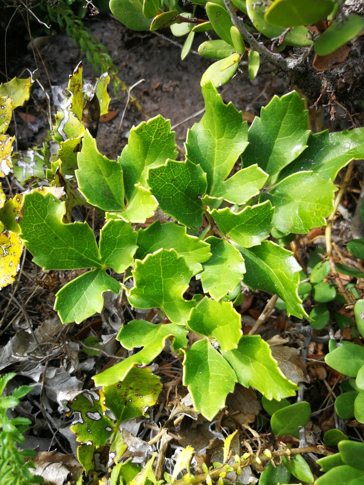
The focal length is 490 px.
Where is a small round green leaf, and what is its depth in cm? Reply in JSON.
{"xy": [221, 71], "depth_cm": 32.9}
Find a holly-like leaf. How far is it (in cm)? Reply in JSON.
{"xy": [217, 139], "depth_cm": 31.8}
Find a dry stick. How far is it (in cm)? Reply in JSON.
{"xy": [329, 229], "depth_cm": 37.0}
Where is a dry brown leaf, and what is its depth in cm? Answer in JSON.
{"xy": [331, 59], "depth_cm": 29.9}
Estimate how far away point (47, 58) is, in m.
0.48
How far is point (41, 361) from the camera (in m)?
0.36
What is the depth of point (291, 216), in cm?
32.0
